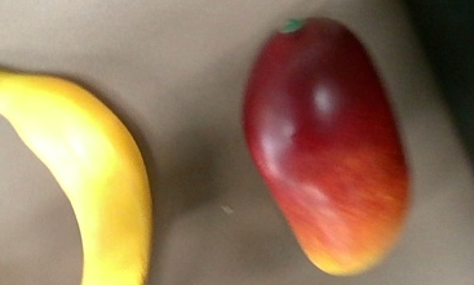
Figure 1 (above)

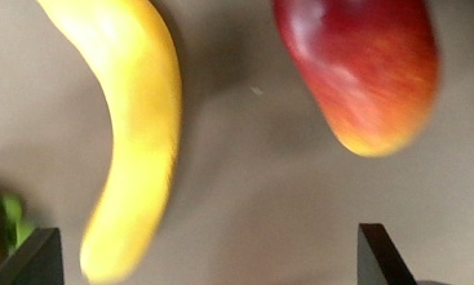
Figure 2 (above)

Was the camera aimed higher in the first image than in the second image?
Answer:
yes
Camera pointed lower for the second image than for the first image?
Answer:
yes
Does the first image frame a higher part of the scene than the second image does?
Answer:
yes
